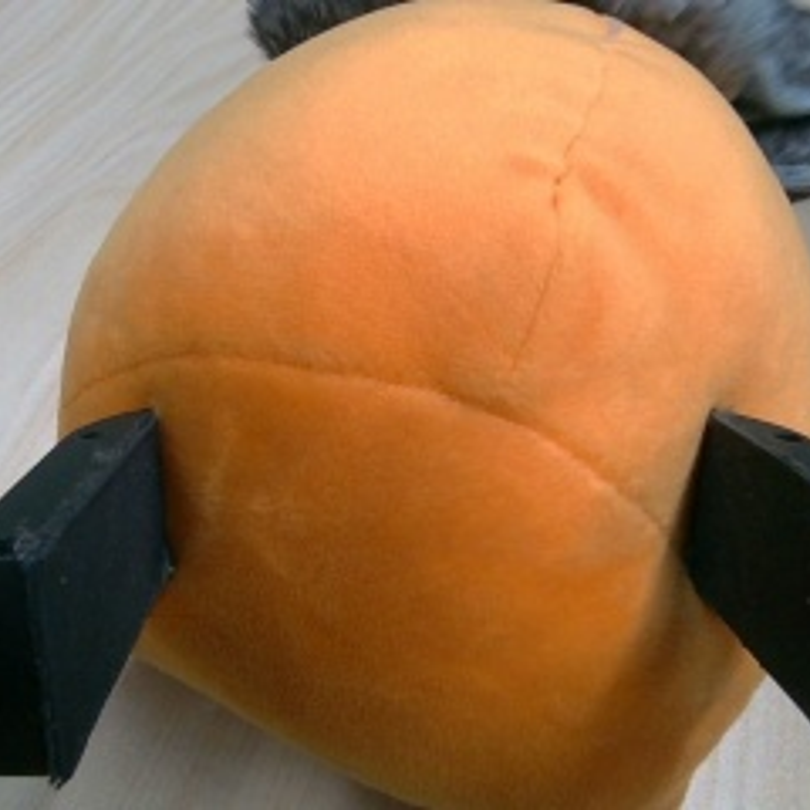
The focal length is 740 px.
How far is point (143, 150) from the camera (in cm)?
24.1
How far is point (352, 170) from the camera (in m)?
0.084
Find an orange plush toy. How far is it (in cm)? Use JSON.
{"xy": [447, 278], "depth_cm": 8.1}
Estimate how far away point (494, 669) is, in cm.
8.4
